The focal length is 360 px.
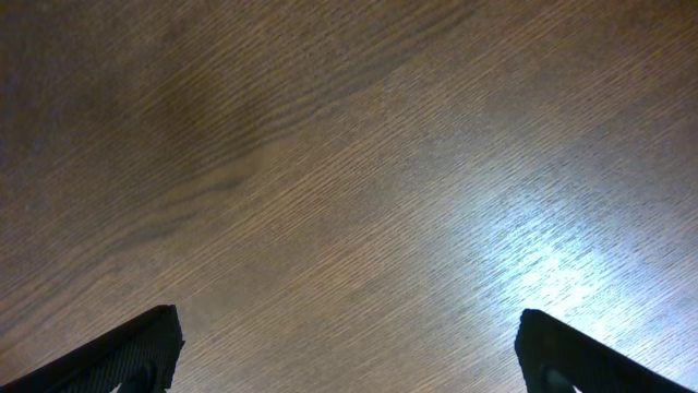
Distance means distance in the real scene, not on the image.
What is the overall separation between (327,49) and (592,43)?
15.7 cm

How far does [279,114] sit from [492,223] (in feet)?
0.486

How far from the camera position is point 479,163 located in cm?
21.7

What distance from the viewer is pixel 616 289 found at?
23.3 cm

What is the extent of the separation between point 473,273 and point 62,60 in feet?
0.914

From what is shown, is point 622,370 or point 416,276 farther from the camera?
point 416,276

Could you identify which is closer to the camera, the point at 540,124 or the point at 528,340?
the point at 528,340

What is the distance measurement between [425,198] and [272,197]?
0.095 m

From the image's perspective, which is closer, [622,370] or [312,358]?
[622,370]

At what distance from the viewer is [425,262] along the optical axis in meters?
0.227

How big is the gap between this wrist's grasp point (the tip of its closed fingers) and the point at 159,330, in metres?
0.046

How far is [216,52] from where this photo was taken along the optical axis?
0.667ft

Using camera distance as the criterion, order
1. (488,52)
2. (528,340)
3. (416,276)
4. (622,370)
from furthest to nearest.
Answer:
(416,276) > (488,52) > (528,340) > (622,370)

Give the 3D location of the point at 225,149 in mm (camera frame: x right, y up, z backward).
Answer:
(-72, 28, -212)

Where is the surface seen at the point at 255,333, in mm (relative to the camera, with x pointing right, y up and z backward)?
(-59, -91, -231)

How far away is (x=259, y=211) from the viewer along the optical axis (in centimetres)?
21.9

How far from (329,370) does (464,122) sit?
0.183 m

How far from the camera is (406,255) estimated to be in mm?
226

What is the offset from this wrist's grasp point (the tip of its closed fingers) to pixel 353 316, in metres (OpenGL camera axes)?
(0.005, -0.044, -0.136)

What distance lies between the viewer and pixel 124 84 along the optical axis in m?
0.205

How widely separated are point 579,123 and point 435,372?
0.608ft

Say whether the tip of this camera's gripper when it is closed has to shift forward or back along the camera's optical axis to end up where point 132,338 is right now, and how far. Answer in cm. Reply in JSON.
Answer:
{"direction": "back", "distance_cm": 2.0}

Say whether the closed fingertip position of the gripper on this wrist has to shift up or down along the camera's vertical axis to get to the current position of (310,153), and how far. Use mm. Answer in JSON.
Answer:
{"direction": "up", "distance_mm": 60}

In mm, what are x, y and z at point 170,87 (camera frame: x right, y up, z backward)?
(-102, 63, -206)

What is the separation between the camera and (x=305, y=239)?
0.729 ft

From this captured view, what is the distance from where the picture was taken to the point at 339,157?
0.215 meters

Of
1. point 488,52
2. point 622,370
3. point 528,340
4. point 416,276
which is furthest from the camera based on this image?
point 416,276
